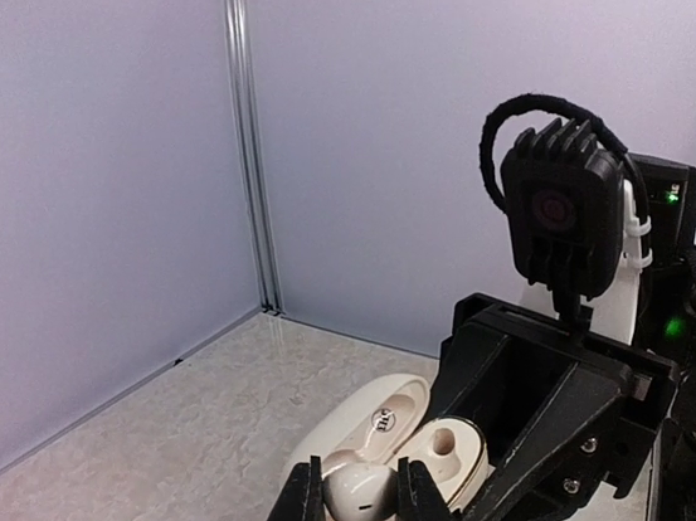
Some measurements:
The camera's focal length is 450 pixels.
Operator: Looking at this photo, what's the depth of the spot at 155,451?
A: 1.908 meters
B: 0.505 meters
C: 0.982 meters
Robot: B
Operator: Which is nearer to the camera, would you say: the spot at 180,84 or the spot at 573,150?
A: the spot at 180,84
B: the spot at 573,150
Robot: B
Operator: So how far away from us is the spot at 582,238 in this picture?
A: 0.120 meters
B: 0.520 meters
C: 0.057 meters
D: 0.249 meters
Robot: A
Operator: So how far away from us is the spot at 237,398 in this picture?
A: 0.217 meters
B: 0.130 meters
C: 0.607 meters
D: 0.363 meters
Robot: C
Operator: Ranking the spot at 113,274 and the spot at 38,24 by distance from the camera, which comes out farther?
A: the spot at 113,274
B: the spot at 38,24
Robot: A
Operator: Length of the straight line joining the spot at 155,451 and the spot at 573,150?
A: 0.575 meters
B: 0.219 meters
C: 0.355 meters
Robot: A
